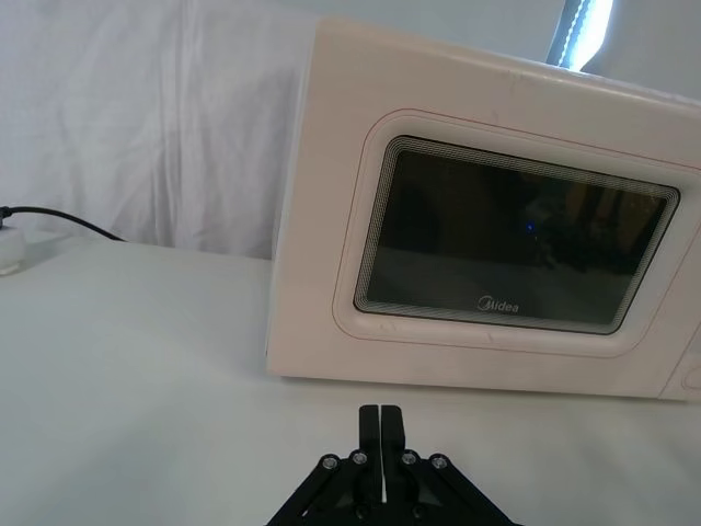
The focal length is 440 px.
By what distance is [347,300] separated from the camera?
29.8 cm

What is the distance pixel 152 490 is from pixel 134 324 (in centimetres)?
17.4

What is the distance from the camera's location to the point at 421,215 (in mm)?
286

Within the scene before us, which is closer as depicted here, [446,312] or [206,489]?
[206,489]

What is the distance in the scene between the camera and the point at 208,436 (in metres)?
0.267

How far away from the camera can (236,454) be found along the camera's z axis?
259 mm

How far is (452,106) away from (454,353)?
178 mm

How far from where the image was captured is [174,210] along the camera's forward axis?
58.1 centimetres

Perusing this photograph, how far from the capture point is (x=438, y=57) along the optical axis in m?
0.242

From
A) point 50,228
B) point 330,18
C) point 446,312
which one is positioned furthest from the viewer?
point 50,228

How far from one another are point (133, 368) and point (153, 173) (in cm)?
32.7

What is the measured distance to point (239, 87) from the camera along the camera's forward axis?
21.14 inches

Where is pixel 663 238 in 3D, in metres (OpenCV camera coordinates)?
(0.232, -0.018, 0.323)

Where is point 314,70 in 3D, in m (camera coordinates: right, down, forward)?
(-0.021, -0.104, 0.234)

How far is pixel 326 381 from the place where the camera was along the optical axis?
1.110 feet

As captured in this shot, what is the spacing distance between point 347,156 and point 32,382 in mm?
252

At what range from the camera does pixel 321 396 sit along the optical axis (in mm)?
322

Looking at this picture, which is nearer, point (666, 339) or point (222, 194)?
point (666, 339)

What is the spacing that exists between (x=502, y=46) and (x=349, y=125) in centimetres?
69.4

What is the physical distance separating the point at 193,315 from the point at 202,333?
3.4 cm

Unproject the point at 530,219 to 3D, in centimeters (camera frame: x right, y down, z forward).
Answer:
(12.3, -3.0, 30.2)

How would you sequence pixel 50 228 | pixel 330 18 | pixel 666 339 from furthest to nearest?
1. pixel 50 228
2. pixel 666 339
3. pixel 330 18

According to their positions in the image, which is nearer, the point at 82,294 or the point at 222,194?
the point at 82,294
